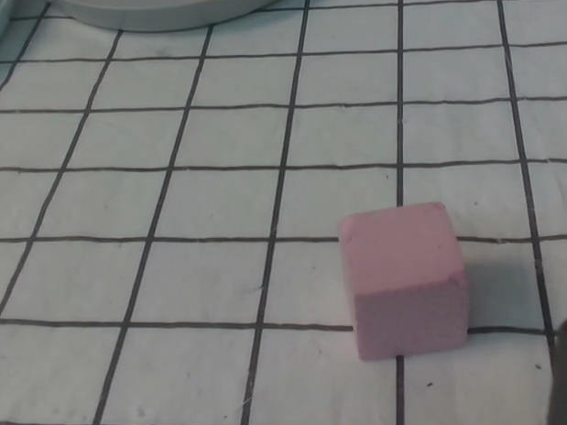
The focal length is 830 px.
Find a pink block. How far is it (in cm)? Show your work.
Position in the image: (399, 245)
Edges: (394, 208), (418, 353)
Apparent span = √((418 - 394)² + (353 - 208)²) = 147 px
Actual span ≈ 4.7 cm
Depth = focal length × actual span / apparent span = 830 × 4.7 / 147 = 26.5 cm
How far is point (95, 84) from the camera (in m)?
0.404
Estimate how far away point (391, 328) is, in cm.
25.8
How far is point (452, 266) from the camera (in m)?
0.246
